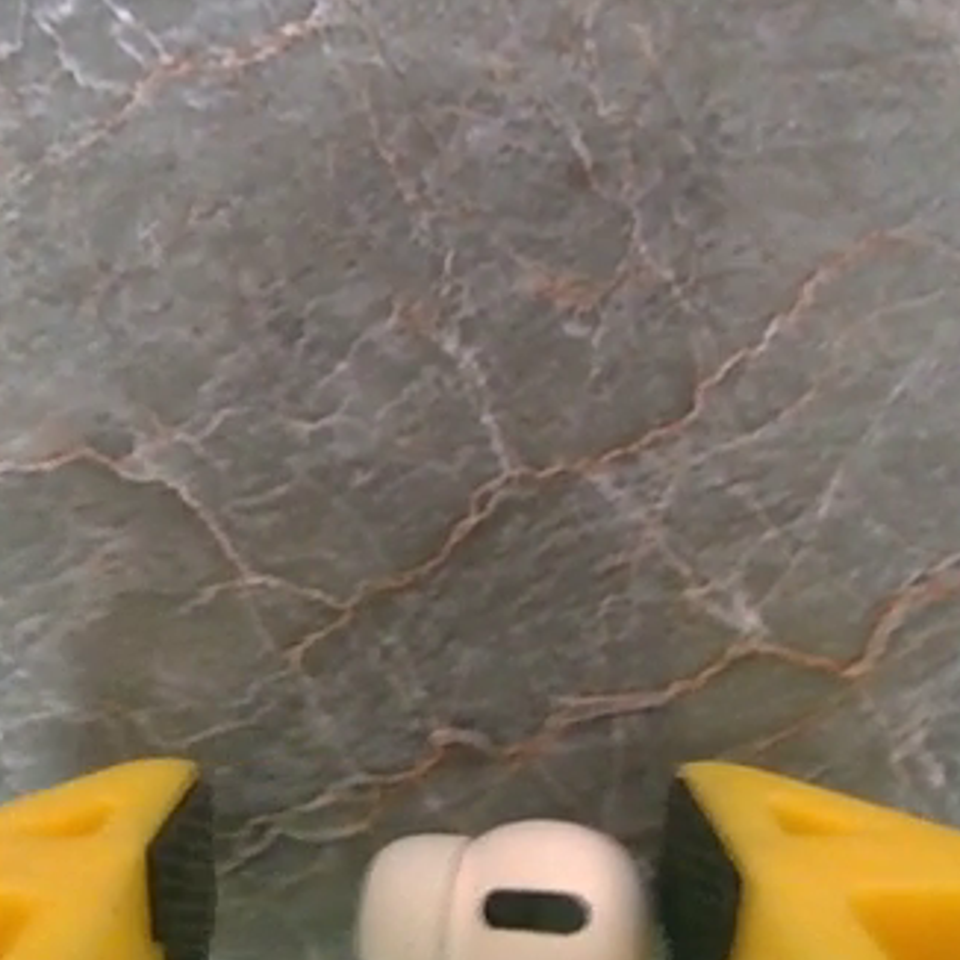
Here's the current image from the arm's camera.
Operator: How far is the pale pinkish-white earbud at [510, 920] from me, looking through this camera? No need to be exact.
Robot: 3 in
